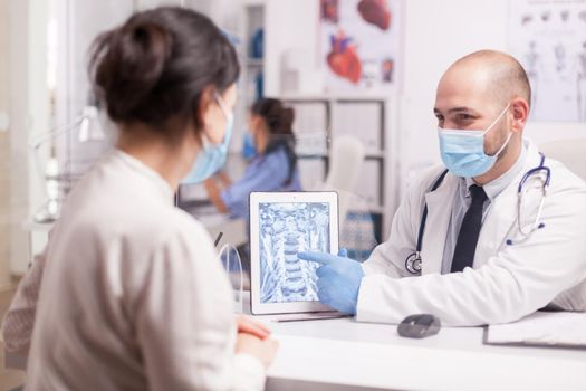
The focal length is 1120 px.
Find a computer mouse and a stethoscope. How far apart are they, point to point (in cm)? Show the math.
Computer mouse: pixel (419, 326), depth ≈ 206.4 cm
Stethoscope: pixel (520, 193), depth ≈ 226.1 cm
Difference across the image ≈ 33.3 cm
Depth difference = 226.1 − 206.4 = 19.7 cm
Distance = √(difference across the image² + depth difference²) = √(33.3² + 19.7²) = 38.7 cm
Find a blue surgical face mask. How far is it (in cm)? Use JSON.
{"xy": [211, 152], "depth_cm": 178.5}
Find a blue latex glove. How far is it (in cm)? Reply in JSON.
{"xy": [337, 279], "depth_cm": 214.9}
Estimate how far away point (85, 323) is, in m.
1.53
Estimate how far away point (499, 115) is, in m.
2.37
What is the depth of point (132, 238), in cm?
151.2
